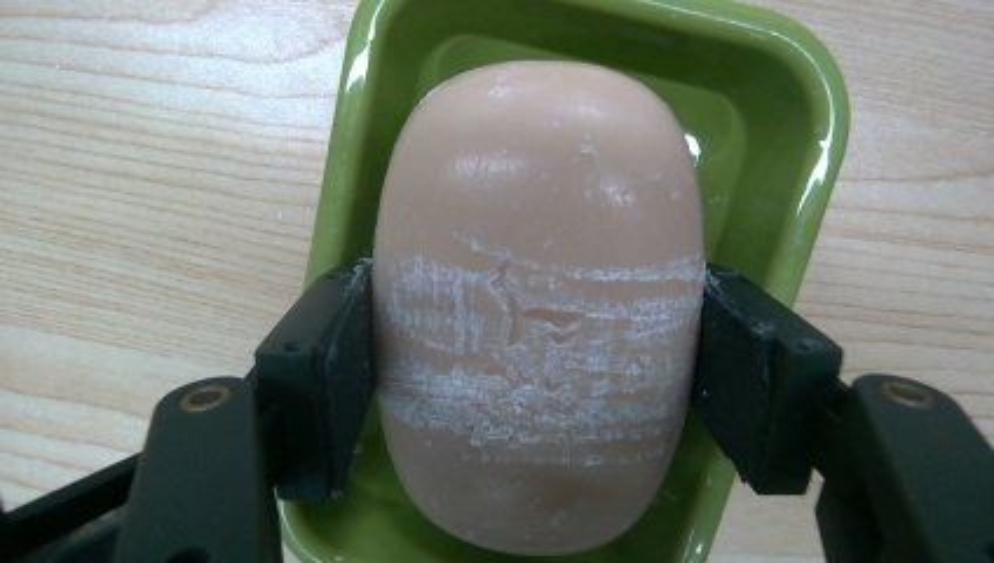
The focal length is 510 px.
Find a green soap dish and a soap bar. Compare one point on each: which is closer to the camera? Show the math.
Green soap dish: pixel (739, 69), depth ≈ 10.0 cm
Soap bar: pixel (540, 247), depth ≈ 7.0 cm
Compare the depths: 7.0 < 10.0
Answer: soap bar
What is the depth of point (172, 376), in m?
0.14
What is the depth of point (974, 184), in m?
0.13
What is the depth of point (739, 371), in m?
0.08
